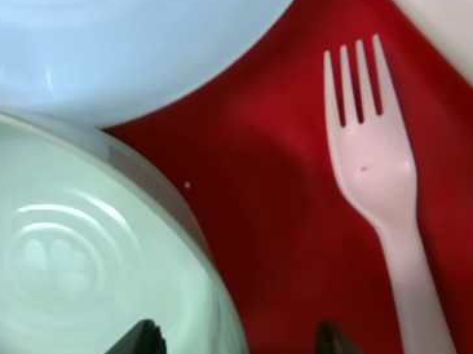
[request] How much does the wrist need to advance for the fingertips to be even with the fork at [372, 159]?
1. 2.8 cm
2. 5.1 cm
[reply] 2
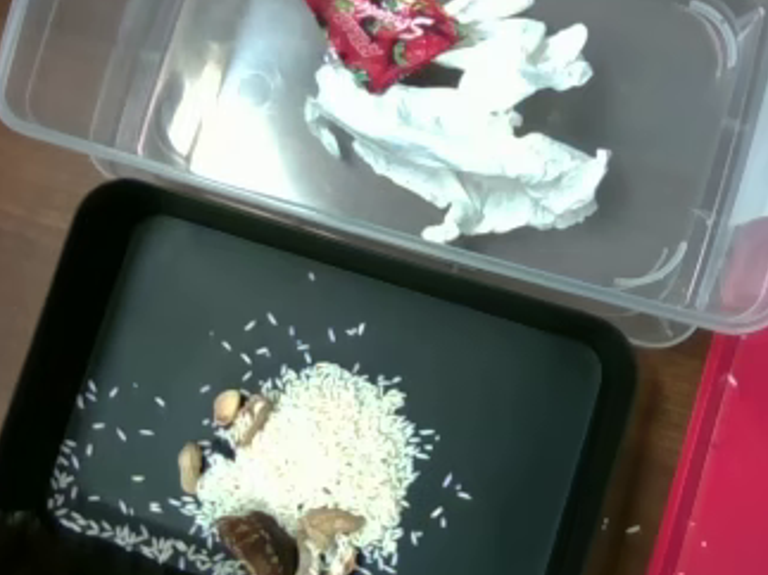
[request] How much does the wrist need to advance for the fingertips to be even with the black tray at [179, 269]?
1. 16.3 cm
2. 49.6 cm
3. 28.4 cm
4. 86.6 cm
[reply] 3
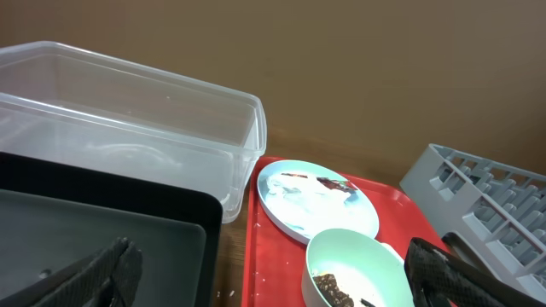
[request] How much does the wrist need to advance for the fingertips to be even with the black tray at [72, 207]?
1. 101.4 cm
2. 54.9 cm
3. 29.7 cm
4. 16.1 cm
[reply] 4
